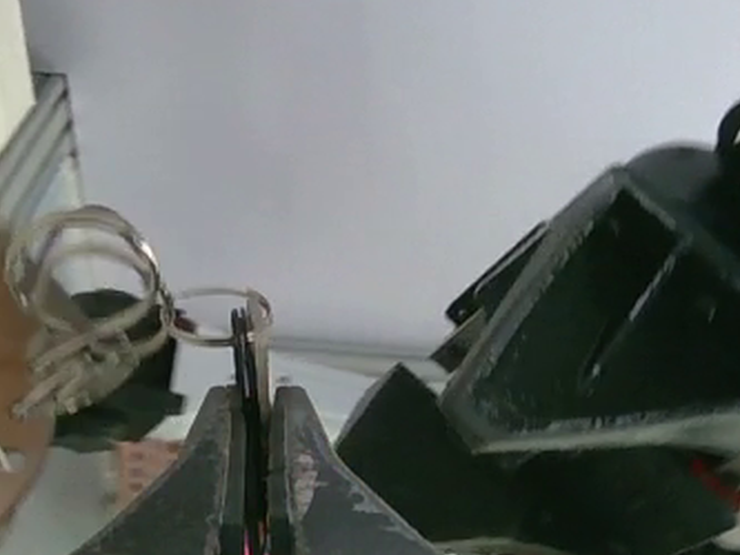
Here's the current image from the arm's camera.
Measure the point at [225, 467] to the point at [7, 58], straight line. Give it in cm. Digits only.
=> 58.2
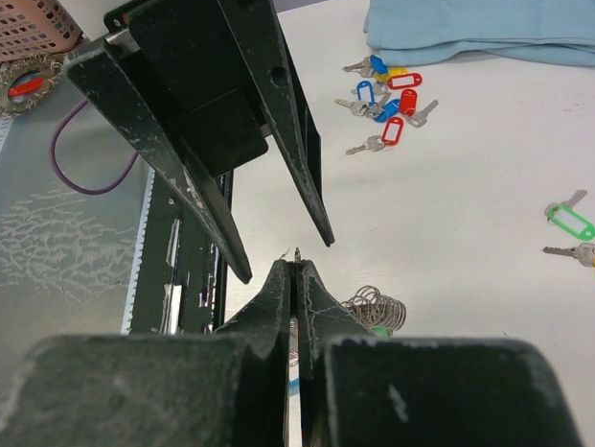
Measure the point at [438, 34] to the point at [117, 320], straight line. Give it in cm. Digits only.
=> 59.3
